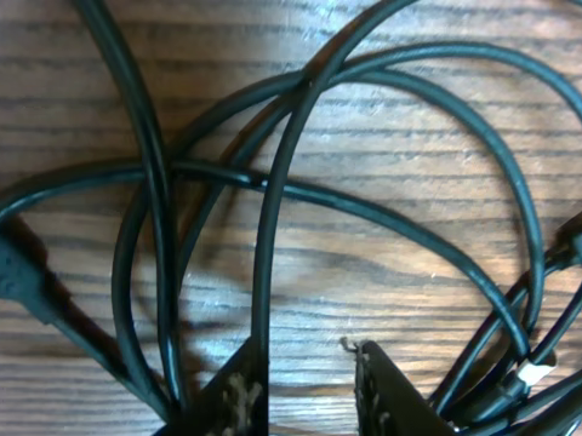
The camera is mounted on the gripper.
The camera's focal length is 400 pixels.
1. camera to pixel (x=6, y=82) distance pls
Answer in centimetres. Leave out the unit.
8.5
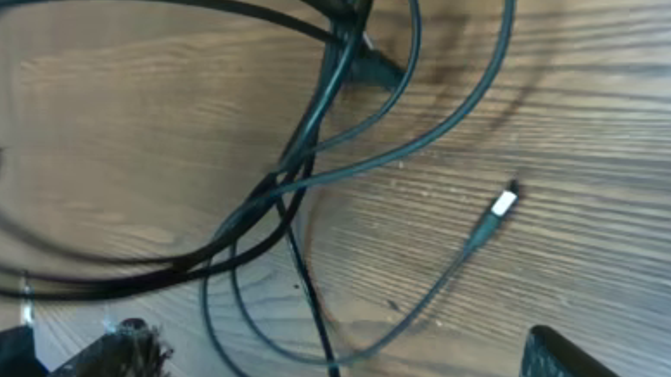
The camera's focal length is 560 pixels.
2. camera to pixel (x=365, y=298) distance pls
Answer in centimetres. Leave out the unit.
31.7
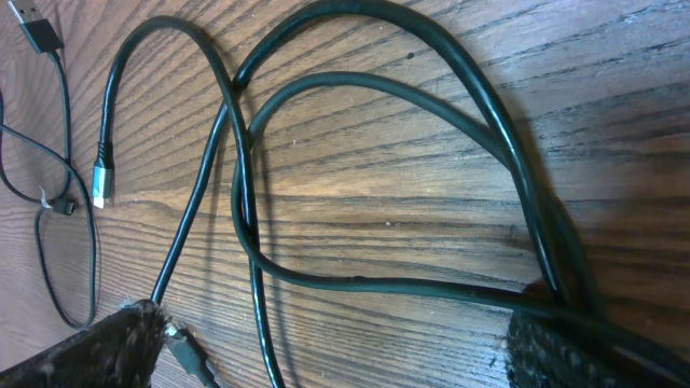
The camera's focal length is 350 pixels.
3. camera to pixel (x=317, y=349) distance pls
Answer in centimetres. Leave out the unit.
14.4
